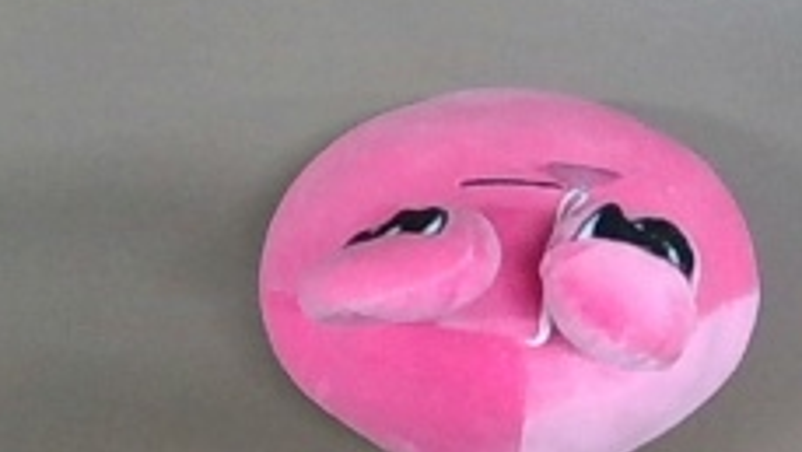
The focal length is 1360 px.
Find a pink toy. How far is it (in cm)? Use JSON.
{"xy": [506, 271], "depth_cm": 42.8}
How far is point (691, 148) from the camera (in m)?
0.582
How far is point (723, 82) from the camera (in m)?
0.576
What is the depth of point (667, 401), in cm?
47.7
